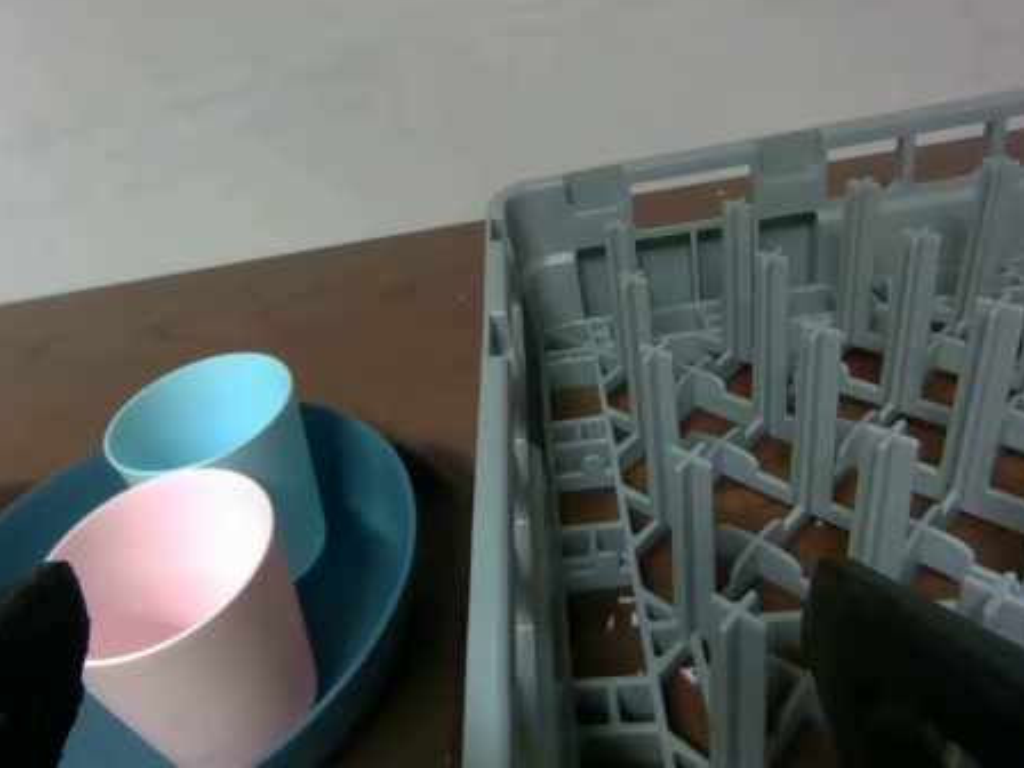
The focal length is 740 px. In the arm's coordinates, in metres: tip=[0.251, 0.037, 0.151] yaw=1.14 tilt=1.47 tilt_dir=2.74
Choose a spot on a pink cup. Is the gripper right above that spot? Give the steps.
Pink cup: at (197, 666)
Going straight down, the gripper lands: below the image
Offset right in the image ≈ -0.082 m
Offset up in the image ≈ 0.061 m
Image right, in the arm's axes = (cos(yaw), sin(yaw)) = (cos(1.14), sin(1.14)) = (0.418, 0.909)
Image up, in the arm's axes = (-sin(yaw), cos(yaw)) = (-0.909, 0.418)
Move = offset right × image right + offset up × image up = -0.082 × (0.418, 0.909) + 0.061 × (-0.909, 0.418) = (-0.090, -0.049) m
Target = tip + move = (0.251, 0.037) + (-0.090, -0.049) = (0.161, -0.012) m
Length of the move = √((-0.090)² + (-0.049)²) = 0.102 m
Lined up (within 0.02 m)? 0.102 ≥ 0.02, so no
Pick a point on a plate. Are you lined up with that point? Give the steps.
Plate: at (355, 584)
Going straight down, the gripper lands: below the image
Offset right in the image ≈ -0.069 m
Offset up in the image ≈ 0.151 m
Image right, in the arm's axes = (cos(yaw), sin(yaw)) = (cos(1.14), sin(1.14)) = (0.418, 0.909)
Image up, in the arm's axes = (-sin(yaw), cos(yaw)) = (-0.909, 0.418)
Move = offset right × image right + offset up × image up = -0.069 × (0.418, 0.909) + 0.151 × (-0.909, 0.418) = (-0.166, 0.000) m
Target = tip + move = (0.251, 0.037) + (-0.166, 0.000) = (0.085, 0.037) m
Length of the move = √((-0.166)² + 0.000²) = 0.166 m
Lined up (within 0.02 m)? 0.166 ≥ 0.02, so no
